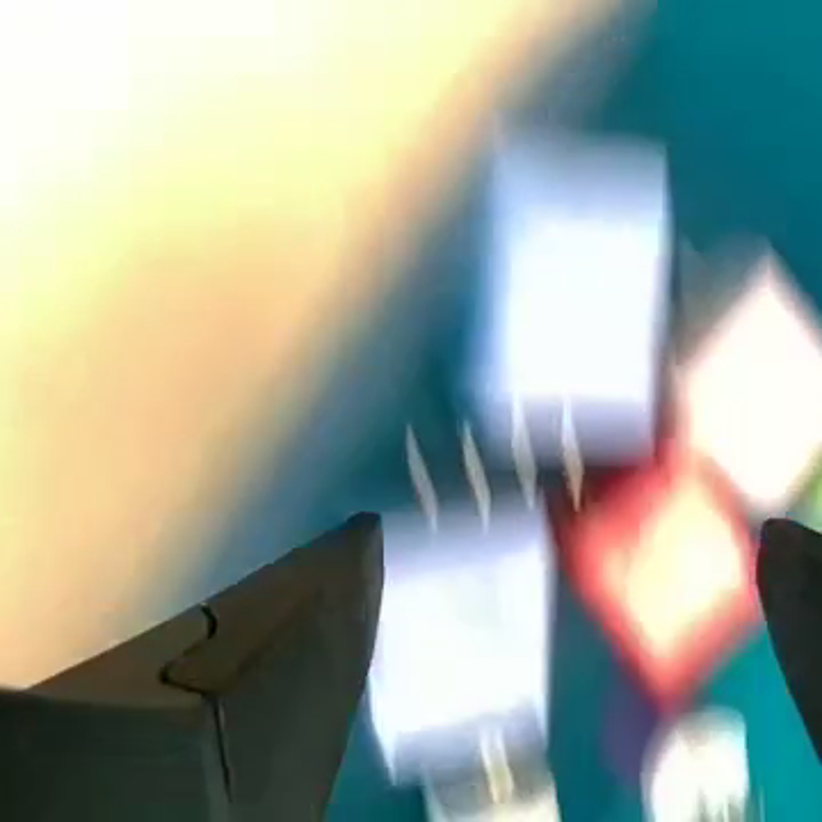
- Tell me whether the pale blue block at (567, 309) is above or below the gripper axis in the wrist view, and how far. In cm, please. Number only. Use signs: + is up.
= 2.2
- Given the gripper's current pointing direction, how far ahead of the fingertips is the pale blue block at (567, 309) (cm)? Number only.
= 6.7
